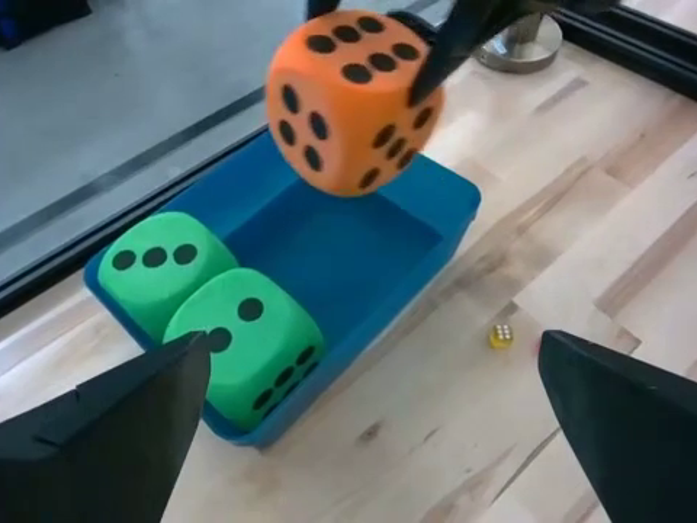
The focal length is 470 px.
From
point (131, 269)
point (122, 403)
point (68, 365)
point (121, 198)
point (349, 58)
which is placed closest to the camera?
point (122, 403)

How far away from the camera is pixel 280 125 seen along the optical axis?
0.285m

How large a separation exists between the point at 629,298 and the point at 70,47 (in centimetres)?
258.1

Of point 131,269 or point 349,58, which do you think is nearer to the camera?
point 349,58

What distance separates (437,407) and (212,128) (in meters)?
1.696

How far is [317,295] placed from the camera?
39.2cm

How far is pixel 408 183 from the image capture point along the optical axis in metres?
0.412

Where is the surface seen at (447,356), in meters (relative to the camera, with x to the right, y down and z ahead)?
(0.075, 0.072, 0.359)

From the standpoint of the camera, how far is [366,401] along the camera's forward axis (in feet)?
1.123

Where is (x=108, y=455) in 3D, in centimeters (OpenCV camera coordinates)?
(-3.5, 2.8, 6.6)

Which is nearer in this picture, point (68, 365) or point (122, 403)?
point (122, 403)

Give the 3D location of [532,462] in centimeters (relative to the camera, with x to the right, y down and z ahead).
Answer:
(12.2, 13.4, 31.5)

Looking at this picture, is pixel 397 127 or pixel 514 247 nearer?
pixel 397 127

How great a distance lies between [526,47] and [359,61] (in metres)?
0.374

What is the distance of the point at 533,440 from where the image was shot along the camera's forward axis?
1.057 feet

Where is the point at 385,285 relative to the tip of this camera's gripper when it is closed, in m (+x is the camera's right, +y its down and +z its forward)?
(0.024, 0.000, 0.284)

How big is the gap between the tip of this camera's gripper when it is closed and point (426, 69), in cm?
17.6

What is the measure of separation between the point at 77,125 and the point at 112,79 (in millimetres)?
303

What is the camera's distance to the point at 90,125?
185.3 cm

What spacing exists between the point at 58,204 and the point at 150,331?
161.1 centimetres

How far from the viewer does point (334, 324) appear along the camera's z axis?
37.6cm

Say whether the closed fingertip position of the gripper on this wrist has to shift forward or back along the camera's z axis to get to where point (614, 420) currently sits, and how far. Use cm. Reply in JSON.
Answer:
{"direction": "back", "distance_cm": 2.6}

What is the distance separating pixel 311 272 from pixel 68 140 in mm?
1831

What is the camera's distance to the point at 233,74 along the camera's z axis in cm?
198.8

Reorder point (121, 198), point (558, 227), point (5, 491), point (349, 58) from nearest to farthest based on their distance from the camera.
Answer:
point (5, 491) < point (349, 58) < point (558, 227) < point (121, 198)

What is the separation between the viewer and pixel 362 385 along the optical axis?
348mm

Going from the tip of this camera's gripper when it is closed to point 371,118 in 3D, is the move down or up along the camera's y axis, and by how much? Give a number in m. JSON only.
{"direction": "up", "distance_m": 0.094}
